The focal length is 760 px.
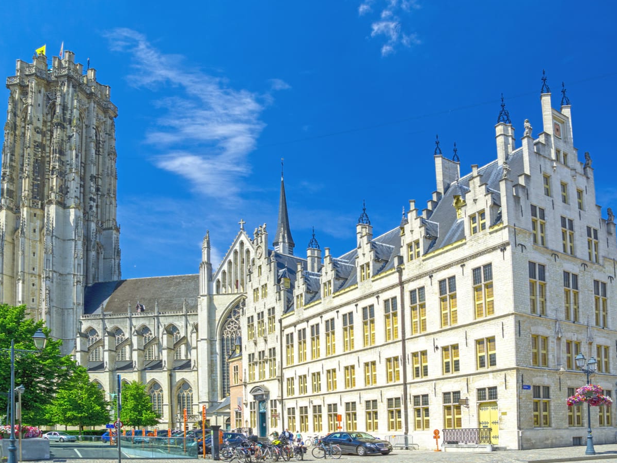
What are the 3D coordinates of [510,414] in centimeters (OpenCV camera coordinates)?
(904, 818, 3409)

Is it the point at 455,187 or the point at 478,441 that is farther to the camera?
the point at 455,187

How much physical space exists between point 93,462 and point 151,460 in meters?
2.49

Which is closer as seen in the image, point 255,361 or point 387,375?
point 387,375

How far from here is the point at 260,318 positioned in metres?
60.7

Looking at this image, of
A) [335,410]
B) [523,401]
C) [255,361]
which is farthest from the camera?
[255,361]

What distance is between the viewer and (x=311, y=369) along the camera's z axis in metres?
51.9

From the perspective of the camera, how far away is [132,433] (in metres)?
52.6

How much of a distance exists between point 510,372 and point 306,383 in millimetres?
20791

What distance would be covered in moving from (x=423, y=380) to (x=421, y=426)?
2407mm

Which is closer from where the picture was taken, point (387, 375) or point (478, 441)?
point (478, 441)

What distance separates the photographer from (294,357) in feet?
180

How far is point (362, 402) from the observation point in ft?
149

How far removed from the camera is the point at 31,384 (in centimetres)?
4901

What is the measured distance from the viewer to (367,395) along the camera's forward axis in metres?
44.9

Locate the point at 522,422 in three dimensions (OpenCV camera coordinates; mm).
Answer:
(9488, 8470, 33787)

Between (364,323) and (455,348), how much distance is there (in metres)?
8.95

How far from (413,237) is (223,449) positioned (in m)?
15.7

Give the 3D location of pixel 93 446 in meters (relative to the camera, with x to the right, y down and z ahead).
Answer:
(-12.07, 12.05, 42.46)

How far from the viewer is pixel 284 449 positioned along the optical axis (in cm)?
3353

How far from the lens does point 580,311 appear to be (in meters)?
38.1

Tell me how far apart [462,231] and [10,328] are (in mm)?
31277

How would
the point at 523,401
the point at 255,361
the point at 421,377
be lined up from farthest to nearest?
1. the point at 255,361
2. the point at 421,377
3. the point at 523,401
